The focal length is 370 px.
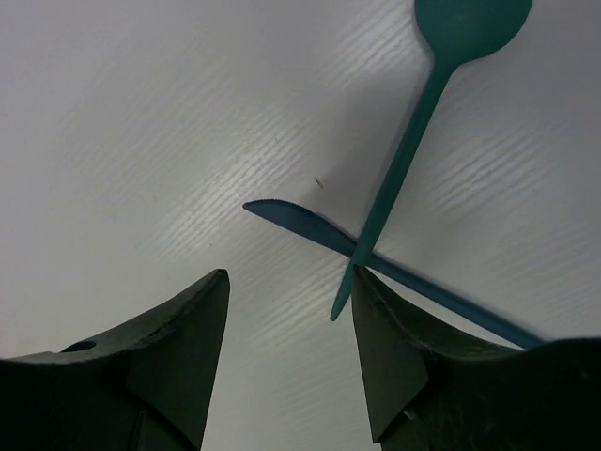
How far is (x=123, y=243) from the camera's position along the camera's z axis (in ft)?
0.72

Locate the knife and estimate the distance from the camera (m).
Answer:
[310,224], 0.193 m

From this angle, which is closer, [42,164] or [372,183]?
[372,183]

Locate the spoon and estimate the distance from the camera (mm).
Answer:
(403, 141), 170 mm

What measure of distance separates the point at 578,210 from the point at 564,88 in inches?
2.14

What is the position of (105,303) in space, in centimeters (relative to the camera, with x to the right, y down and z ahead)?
(-12.7, 4.8, 23.8)

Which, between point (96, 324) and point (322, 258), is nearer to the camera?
point (322, 258)

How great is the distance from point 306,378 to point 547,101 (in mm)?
190

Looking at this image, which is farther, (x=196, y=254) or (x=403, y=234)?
(x=196, y=254)

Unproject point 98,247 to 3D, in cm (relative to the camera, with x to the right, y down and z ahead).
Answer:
(-12.4, 1.2, 22.4)

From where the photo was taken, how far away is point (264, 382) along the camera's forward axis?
23.4cm

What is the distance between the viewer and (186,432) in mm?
93

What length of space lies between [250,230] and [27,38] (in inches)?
5.92

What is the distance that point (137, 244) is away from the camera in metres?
0.22

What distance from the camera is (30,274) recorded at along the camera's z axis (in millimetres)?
242

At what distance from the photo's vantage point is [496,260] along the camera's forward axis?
180 mm

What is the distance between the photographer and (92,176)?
20.8cm

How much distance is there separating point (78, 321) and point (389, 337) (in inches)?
9.41

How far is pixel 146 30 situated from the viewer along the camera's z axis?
176mm
